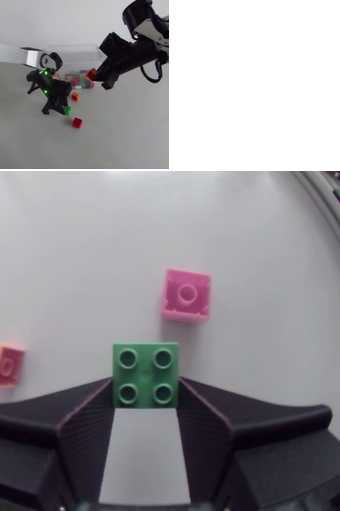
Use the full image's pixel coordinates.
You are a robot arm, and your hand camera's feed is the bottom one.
(1) Please work out how wide the green brick located at <145, 373> is.
Solution: It measures about 29 millimetres.
(2) Which is at a greater distance from the camera, the pink brick located at <187, 295> or the green brick located at <145, 373>?
Solution: The pink brick is farther.
(3) What's the 3D distance the pink brick located at <187, 295> to the green brick located at <145, 373>?
Solution: approx 71 millimetres
